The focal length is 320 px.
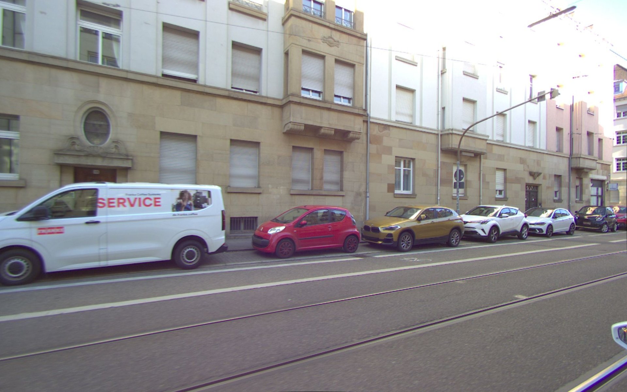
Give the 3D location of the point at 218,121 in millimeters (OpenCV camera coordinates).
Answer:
(-3592, -2706, 11823)

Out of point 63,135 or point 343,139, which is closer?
point 63,135

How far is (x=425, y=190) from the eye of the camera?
1751 cm

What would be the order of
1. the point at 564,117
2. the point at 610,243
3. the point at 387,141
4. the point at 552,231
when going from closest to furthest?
1. the point at 610,243
2. the point at 387,141
3. the point at 552,231
4. the point at 564,117

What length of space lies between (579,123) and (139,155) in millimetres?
30948

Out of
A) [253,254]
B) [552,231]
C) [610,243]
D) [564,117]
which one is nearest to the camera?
[253,254]

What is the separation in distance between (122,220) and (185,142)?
17.2 feet

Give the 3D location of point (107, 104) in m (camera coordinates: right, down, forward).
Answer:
(-6.55, -2.84, 10.10)

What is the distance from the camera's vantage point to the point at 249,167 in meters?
12.7

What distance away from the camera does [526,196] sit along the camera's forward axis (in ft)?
76.6

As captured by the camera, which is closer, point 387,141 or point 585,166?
point 387,141

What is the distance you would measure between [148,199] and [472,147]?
17.4 m

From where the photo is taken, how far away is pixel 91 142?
9806mm

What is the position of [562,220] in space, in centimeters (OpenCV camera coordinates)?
(1341, 118, 1749)

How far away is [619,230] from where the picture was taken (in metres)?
18.4

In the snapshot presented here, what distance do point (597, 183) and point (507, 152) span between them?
50.3 ft

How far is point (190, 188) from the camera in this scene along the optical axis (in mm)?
7690

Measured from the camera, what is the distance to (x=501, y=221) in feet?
46.8

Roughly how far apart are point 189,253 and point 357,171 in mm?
9368

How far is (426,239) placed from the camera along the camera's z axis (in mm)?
11716

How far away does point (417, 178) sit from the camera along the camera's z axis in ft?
56.2

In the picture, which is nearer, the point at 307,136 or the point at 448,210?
the point at 448,210

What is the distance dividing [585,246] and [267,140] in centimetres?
1214
